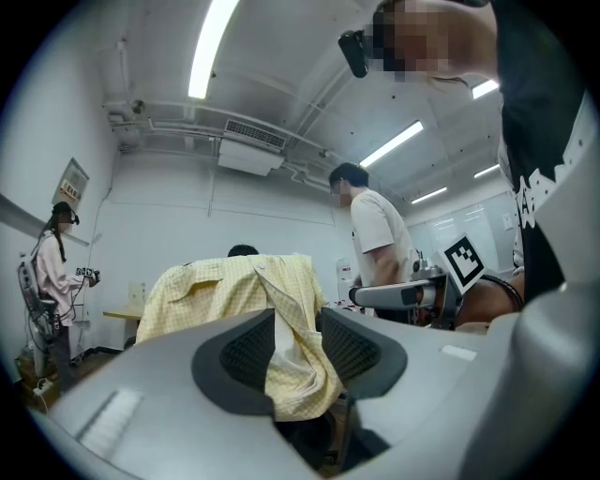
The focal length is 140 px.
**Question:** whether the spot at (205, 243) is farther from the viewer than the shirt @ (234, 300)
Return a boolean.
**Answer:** True

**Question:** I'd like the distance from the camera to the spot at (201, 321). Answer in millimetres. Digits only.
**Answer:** 157

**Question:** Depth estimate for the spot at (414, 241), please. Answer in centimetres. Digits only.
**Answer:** 438.6

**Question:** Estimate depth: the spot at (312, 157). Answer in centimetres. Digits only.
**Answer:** 269.1

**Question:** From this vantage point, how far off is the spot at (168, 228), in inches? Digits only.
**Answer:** 61.3

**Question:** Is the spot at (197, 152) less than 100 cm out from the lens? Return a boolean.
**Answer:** False

